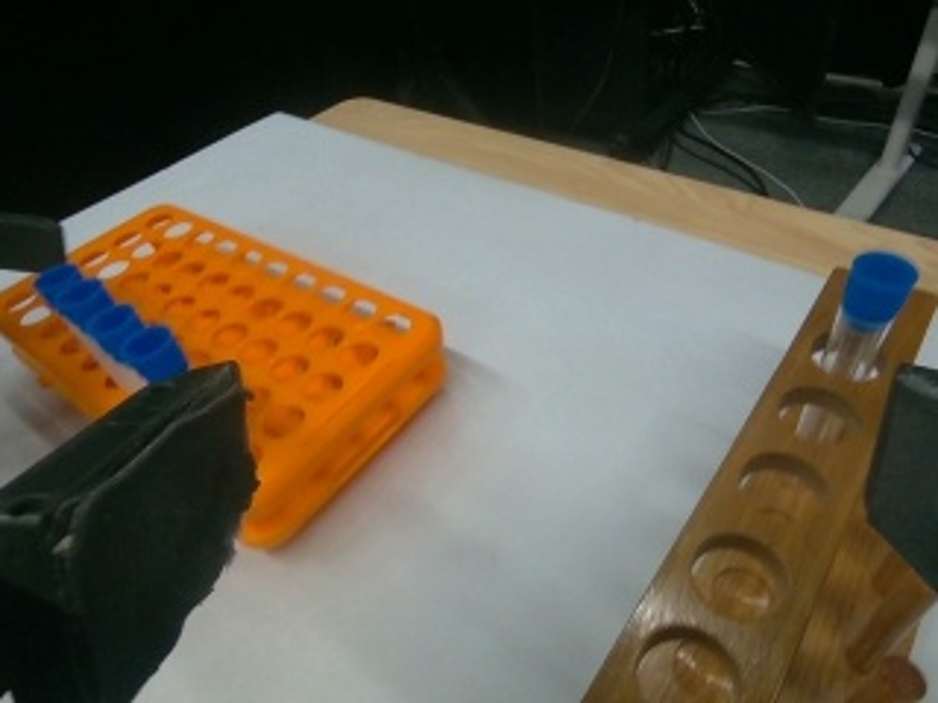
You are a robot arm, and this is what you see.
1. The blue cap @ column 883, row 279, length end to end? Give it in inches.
0.8
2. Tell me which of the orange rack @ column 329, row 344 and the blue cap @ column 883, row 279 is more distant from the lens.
orange rack
